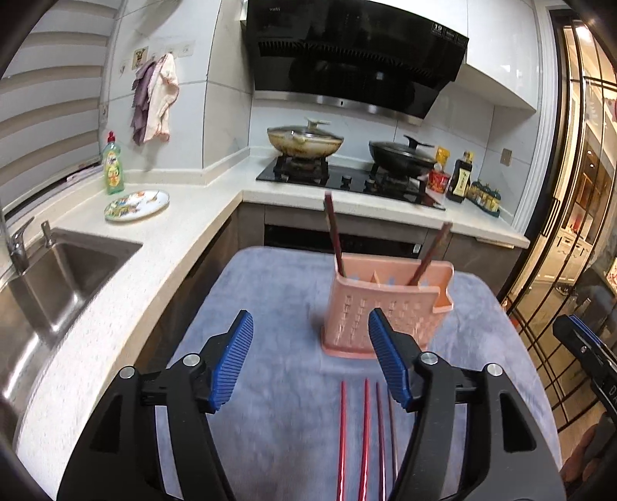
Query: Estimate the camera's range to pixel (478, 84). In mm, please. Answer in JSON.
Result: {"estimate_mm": 878}
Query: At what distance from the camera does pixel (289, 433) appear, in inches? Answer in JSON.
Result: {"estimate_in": 8.9}
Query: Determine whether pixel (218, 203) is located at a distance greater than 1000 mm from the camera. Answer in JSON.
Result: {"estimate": false}
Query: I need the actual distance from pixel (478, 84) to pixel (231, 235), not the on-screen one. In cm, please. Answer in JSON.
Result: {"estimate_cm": 157.7}
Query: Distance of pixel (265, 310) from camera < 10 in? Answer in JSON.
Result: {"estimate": false}
